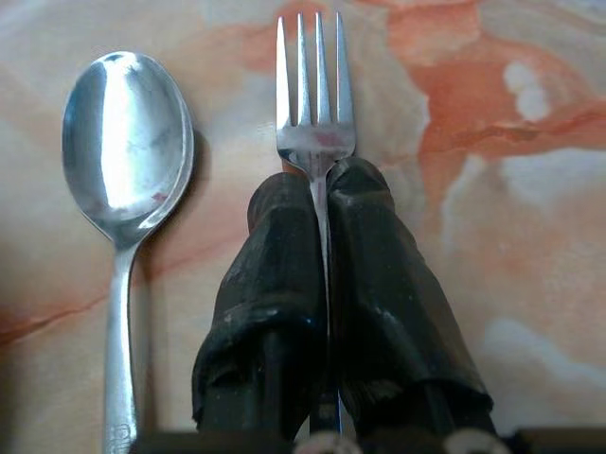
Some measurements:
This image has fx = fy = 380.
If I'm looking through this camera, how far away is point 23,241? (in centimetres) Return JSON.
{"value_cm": 11.6}
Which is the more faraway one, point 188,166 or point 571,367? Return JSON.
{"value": "point 188,166"}
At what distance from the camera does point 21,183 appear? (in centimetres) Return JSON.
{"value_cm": 12.6}
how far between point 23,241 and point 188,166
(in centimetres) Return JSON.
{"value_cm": 5.6}
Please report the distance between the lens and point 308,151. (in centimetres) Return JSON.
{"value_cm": 11.7}
